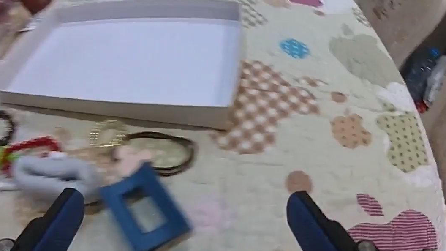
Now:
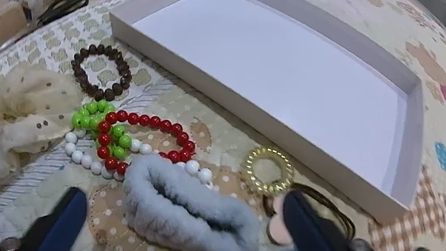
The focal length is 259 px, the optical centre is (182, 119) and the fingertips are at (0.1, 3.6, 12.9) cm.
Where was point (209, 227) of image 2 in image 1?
[60, 180]
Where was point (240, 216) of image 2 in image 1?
[74, 166]
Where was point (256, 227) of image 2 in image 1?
[90, 168]
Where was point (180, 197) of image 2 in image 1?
[39, 171]
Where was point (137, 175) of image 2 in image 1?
[17, 170]
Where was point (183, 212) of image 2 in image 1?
[42, 178]
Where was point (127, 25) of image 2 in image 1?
[2, 91]
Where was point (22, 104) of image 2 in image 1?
out of view
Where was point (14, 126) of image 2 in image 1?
out of view
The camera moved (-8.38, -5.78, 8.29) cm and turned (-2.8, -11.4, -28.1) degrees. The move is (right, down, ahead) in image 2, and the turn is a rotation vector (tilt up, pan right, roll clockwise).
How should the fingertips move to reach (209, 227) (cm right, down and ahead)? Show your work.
Same point in image 1: (60, 180)
Lens distortion: significant, but it mostly cancels in the depth
Without the rotation = (60, 180) rotated by (2.8, 11.4, 28.1) degrees = (107, 116)
Parallax in y = 116 - 227 = -111 px
Pixels from centre = 116 - 119 = -3 px
Depth = (focal length · move down - pixels from centre · move ahead) / parallax = (259 · (-5.78) - (-3) · 8.29) / (-111) = (-1497.02 - (-24.87)) / (-111) = -1472.15 / (-111) = 13.3 cm
Right of the camera ≈ 1.5 cm
Down from the camera ≈ 5.9 cm
From the fingertips = (right, down, depth) - fingertips = (1.5, 5.9, 13.3) - (0.1, 3.6, 12.9) = (1.4, 2.3, 0.4) cm
Is that point where the fingertips would close? no
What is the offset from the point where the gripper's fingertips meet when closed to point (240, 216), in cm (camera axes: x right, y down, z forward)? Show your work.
Same point in image 1: (74, 166)
Lens distortion: too large to triangulate
Estimated depth ≈ 12.6 cm
Right of the camera ≈ 3.0 cm
Down from the camera ≈ 5.1 cm
From the fingertips = (right, down, depth) - fingertips = (3.0, 5.1, 12.6) - (0.1, 3.6, 12.9) = (2.9, 1.5, -0.3) cm
Is that point where the fingertips would close? maybe
